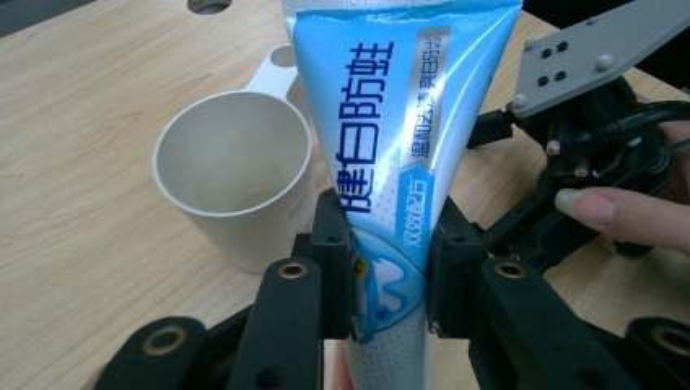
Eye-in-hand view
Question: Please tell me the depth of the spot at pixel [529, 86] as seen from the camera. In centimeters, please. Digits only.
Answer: 17.5

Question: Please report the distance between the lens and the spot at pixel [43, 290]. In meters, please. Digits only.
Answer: 0.231

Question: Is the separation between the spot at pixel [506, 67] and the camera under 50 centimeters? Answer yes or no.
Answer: yes

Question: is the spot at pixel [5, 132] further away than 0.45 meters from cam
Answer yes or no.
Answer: no

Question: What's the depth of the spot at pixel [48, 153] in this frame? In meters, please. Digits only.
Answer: 0.286

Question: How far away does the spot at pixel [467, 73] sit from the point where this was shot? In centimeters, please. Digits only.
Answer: 7.8

